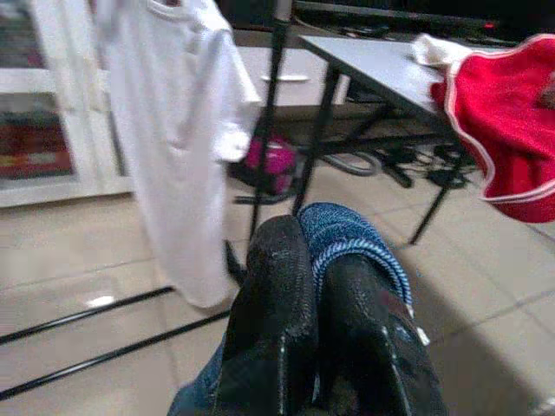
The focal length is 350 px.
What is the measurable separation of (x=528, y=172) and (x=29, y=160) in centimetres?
126.0

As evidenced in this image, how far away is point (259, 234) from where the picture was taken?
7.8 cm

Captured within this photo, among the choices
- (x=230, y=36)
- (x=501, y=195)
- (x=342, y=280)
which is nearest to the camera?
(x=342, y=280)

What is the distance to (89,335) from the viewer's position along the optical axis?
0.818m

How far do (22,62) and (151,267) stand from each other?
612mm

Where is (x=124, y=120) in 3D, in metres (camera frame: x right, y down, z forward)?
(-0.266, -0.152, 0.599)

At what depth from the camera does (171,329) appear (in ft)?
2.802

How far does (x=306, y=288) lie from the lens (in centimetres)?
6.2

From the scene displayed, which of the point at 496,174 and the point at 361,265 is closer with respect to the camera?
the point at 361,265

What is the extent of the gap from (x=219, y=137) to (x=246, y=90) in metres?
0.075

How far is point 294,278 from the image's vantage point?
63mm

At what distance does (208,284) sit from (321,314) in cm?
72.5

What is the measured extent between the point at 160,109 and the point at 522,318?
118.4 cm

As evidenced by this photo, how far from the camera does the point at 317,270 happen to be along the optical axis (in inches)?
2.73

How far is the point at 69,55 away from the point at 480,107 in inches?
36.55

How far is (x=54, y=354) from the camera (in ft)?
2.553

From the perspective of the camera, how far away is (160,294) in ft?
3.022

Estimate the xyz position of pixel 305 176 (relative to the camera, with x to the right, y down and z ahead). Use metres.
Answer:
(0.056, -0.071, 0.769)

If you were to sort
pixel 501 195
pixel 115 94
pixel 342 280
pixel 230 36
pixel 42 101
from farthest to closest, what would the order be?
pixel 42 101 > pixel 115 94 > pixel 230 36 > pixel 501 195 > pixel 342 280

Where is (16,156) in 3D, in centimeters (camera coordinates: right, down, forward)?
(-79.9, -16.0, 106.0)

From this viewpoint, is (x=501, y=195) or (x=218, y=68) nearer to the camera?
(x=501, y=195)

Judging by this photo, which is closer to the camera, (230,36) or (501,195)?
(501,195)

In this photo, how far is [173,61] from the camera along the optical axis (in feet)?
1.620
